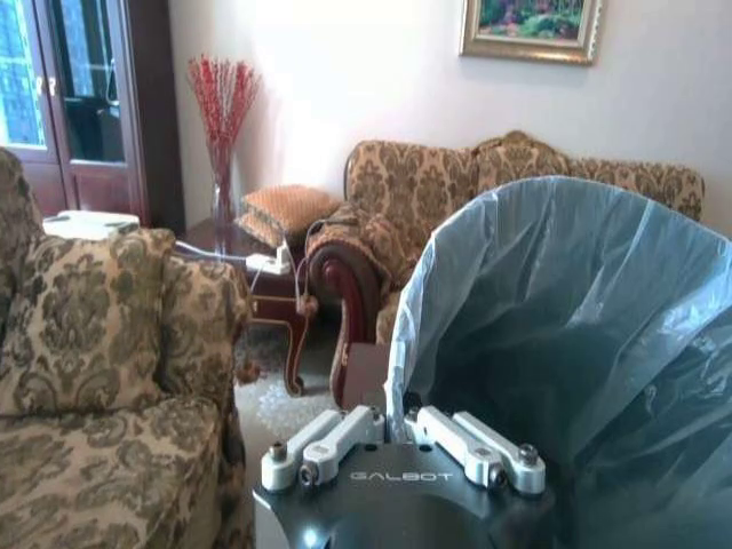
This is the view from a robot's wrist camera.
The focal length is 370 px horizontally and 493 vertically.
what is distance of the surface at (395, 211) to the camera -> 2.23 m
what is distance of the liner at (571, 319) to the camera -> 0.23 m
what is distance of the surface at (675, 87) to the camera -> 2.35 m
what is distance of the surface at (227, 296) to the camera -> 1.23 m
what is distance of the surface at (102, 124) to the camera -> 2.16 m
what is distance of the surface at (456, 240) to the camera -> 0.22 m
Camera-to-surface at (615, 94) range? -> 2.37 m
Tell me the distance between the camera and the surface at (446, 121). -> 2.45 m
